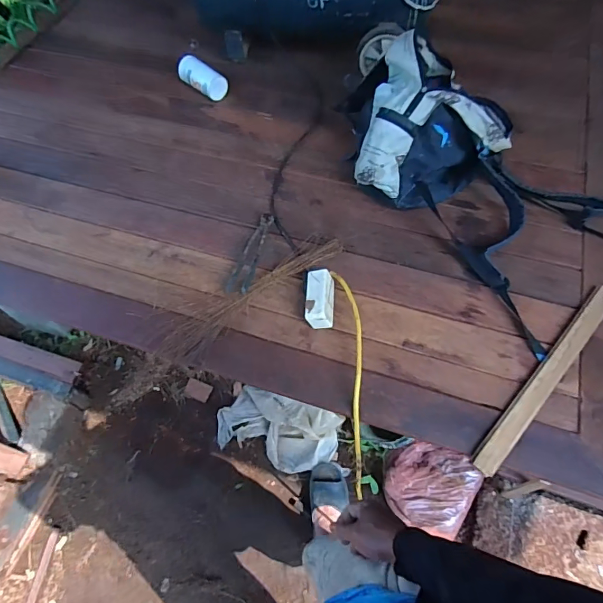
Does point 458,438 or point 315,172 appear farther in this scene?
point 315,172

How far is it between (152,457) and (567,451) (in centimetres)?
115.7

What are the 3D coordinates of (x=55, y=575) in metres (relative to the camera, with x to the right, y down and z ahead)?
(-0.691, 0.768, 1.148)

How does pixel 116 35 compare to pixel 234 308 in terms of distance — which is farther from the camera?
pixel 116 35

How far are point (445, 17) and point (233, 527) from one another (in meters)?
1.623

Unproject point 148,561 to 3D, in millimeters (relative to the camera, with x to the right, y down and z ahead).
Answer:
(-441, 750, 1180)

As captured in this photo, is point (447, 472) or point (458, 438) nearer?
point (458, 438)

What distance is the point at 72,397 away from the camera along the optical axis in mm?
1282

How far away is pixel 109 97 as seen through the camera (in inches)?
43.21

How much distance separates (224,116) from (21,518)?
125.8 centimetres

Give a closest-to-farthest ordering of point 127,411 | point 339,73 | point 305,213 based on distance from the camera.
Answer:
point 305,213, point 339,73, point 127,411

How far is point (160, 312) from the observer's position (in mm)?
810

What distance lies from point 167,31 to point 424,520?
1.596 meters

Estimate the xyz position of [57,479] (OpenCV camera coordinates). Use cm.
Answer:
(-74.4, 54.1, 124.6)

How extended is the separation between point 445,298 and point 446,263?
0.082 metres

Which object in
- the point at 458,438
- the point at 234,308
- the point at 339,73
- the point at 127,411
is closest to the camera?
the point at 458,438

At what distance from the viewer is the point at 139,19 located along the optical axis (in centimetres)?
117.9

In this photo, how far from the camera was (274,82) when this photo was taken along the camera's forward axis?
1.107 m

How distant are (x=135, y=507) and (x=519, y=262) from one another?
1259mm

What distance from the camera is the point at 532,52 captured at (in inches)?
41.93

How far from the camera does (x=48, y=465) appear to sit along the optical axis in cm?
122.6

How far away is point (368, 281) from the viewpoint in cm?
82.9

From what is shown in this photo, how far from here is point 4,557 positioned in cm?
113.2
